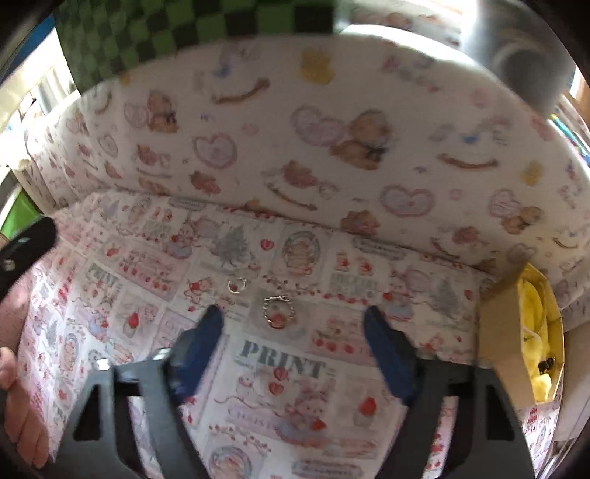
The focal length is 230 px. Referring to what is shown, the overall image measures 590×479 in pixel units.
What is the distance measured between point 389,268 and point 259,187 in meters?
0.117

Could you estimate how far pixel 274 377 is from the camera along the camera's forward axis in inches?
4.91

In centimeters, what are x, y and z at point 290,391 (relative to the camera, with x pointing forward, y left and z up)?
(12.0, 0.2, -8.8)

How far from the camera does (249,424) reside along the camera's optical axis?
0.108 meters

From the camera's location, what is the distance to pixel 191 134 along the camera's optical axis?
13.0 centimetres

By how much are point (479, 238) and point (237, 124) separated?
19.1 centimetres

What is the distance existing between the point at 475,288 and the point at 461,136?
13.9 cm

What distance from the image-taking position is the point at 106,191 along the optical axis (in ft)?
0.723

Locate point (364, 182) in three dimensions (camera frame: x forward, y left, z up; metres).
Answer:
(0.131, -0.044, 0.041)

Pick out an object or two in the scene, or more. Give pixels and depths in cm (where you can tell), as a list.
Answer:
- beaded bracelet [279,311]
- small ring [234,287]
- printed cloth [280,369]: 12.8 cm
- cardboard box [497,332]

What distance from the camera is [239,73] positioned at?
0.287ft

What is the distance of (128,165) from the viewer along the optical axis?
0.172 metres

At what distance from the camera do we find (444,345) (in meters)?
0.129

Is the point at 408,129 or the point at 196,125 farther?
the point at 196,125

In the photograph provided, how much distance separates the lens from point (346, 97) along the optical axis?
0.088 meters

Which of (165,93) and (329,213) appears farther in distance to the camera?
(329,213)

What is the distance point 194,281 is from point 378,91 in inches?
6.63

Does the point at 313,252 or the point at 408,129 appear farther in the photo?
the point at 313,252
